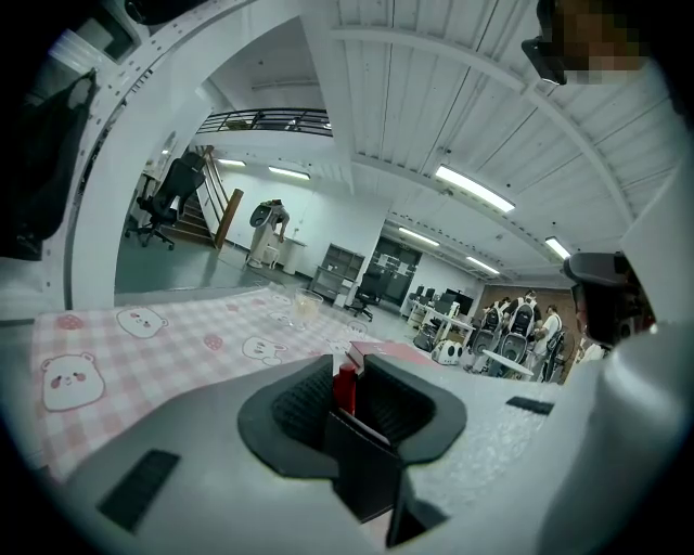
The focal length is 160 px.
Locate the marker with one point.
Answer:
[345,383]

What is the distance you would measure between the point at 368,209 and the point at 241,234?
3.50m

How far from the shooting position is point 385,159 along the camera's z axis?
100.11 inches

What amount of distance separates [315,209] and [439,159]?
2943 millimetres

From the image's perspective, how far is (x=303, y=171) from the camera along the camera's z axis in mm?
3764

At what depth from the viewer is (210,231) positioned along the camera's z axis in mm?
2956

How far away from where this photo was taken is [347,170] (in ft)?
9.70

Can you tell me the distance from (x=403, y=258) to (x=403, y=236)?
61.4 centimetres

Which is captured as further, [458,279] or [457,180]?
[458,279]

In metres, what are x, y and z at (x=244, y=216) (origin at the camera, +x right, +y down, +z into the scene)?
(-2.896, -1.677, 3.989)

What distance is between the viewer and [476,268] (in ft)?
13.89

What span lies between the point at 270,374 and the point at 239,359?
0.23m

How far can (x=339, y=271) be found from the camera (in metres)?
3.82

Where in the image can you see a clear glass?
(306,308)

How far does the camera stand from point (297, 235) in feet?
12.84

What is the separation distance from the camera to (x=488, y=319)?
214.0cm

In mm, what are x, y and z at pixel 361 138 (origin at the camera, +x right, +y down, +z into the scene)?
(224, -2283, 2228)

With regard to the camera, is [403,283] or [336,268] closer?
[336,268]

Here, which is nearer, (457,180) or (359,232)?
(457,180)
